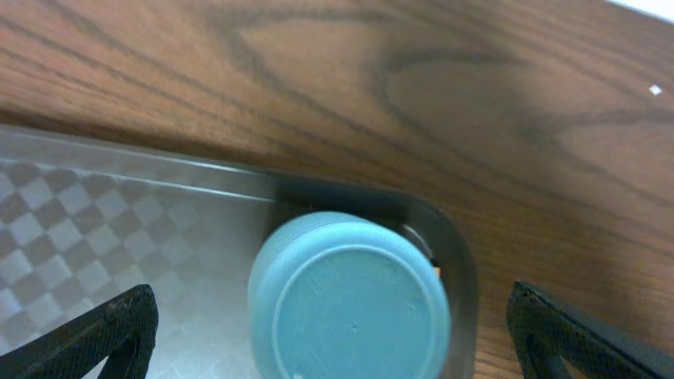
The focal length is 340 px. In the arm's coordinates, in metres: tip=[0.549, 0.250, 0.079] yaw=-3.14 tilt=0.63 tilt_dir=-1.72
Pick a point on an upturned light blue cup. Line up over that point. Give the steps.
Upturned light blue cup: pixel (353, 306)
Where the gripper would land: (333, 313)
Gap right in the picture ≈ 0.005 m
Gap up in the picture ≈ 0.002 m
Picture right, in the arm's axes = (cos(yaw), sin(yaw)) = (cos(-3.14), sin(-3.14)) = (-1.000, -0.002)
Picture up, in the arm's axes = (-sin(yaw), cos(yaw)) = (0.002, -1.000)
Move = gap right × picture right + gap up × picture up = 0.005 × (-1.000, -0.002) + 0.002 × (0.002, -1.000) = (-0.005, -0.002) m
New position = tip + move = (0.549, 0.250) + (-0.005, -0.002) = (0.544, 0.248) m
Distance to move = √((-0.005)² + (-0.002)²) = 0.005 m
Lined up before the move (within 0.02 m)? 0.005 < 0.02, so yes
